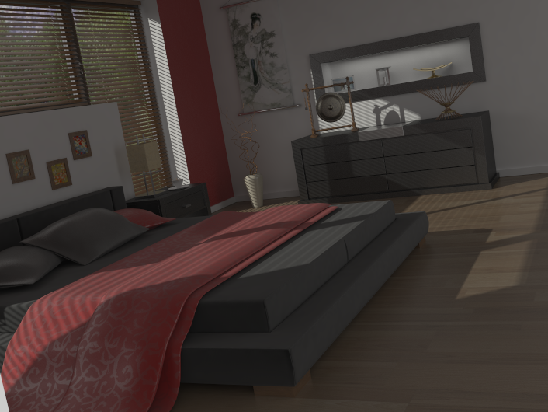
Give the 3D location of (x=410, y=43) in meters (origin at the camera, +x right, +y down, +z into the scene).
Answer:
(1.23, -1.47, 6.22)

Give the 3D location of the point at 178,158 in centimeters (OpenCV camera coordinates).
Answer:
(-91, -46, 658)

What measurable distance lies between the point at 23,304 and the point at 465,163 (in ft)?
12.6

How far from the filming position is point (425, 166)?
585 cm

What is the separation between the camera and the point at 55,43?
17.5 feet

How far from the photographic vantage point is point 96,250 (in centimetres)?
389

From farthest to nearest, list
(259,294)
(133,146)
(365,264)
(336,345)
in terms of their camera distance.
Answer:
(133,146) > (365,264) > (336,345) > (259,294)

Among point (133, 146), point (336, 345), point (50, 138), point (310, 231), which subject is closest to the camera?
point (336, 345)

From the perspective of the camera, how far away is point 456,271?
3575mm

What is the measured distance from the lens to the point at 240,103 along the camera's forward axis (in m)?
7.07

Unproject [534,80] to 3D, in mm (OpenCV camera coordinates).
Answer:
(2227, -1072, 5872)

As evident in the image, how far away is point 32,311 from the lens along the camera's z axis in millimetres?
3014

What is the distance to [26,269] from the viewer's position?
3.48m

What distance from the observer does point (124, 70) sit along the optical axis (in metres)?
6.11

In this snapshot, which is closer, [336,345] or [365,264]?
[336,345]

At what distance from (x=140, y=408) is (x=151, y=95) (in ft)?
14.5

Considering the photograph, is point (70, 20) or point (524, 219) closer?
point (524, 219)

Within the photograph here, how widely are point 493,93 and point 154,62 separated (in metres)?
3.11

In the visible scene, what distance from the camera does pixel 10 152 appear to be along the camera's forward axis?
4493 millimetres

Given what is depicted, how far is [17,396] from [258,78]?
4693 millimetres

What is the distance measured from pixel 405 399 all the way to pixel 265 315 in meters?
0.60

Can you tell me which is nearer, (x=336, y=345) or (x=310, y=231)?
(x=336, y=345)

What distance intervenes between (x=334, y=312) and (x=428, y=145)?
11.0 ft
